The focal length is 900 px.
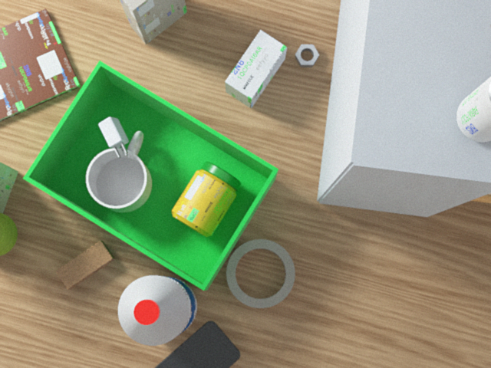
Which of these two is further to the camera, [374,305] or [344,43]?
[374,305]

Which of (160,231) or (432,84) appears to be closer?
(432,84)

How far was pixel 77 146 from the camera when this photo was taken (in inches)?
54.65

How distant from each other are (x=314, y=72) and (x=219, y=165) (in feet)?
0.686

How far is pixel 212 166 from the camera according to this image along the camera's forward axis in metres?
1.322

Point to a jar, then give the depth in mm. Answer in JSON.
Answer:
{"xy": [206, 198], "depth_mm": 1309}

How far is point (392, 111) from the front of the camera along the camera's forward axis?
0.958m

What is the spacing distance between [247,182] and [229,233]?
0.272 ft

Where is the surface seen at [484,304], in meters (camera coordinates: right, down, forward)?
(0.363, 0.184, 1.365)

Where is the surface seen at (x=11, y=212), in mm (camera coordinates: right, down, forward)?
(-360, 44, 1379)

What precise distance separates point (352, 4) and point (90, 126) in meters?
0.457

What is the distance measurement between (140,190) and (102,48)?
0.766 feet

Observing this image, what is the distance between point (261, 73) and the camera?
52.44 inches

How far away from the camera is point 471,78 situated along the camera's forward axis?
0.962 m

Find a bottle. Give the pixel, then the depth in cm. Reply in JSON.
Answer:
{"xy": [156, 309], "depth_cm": 105.5}

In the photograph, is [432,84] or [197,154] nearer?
[432,84]

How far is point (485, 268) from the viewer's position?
1.372 meters

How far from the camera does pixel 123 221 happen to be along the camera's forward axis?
1.375m

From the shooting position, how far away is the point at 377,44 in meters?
0.966
